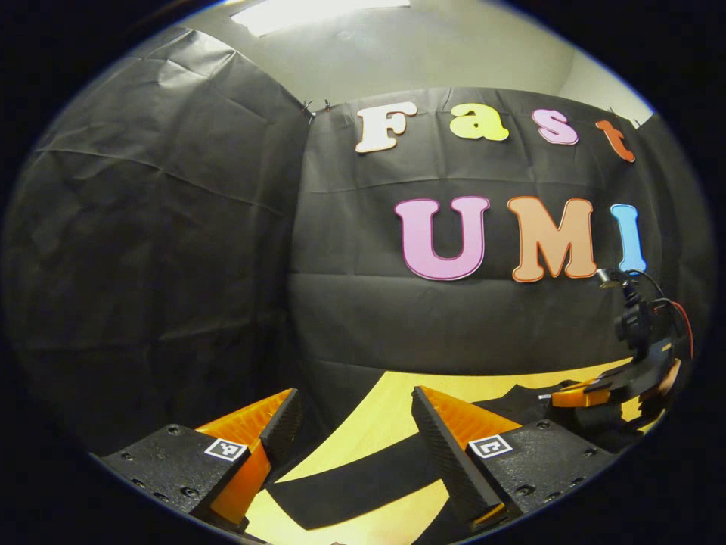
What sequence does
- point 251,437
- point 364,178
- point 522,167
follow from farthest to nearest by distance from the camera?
point 364,178, point 522,167, point 251,437

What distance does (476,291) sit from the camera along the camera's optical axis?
68.0 centimetres

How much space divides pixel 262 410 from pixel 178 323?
17.85 inches

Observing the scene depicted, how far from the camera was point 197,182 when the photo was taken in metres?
0.44

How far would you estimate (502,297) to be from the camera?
64.7 centimetres

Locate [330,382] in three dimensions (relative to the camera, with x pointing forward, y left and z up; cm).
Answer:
(86.2, 12.6, -50.1)

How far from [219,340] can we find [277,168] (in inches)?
26.61

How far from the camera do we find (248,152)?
1.954 feet

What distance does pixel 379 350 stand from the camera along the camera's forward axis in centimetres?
78.6

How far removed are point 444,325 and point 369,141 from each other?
0.84m

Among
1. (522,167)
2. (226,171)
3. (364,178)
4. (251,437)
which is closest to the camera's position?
(251,437)

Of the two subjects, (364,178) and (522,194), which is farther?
(364,178)

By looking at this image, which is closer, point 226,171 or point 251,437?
point 251,437

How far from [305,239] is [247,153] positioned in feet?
1.45

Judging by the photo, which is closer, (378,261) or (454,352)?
(454,352)

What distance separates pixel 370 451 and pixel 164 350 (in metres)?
0.47

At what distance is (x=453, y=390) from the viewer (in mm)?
555

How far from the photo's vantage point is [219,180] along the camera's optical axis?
1.657 feet

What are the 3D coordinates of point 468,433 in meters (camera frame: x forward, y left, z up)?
(0.077, -0.049, -0.082)

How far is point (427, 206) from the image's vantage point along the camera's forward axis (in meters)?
0.75

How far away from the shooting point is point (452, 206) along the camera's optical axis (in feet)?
2.36

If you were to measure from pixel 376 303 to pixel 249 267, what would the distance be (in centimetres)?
42.8

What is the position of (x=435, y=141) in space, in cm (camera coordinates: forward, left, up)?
(74.1, -27.4, 55.6)
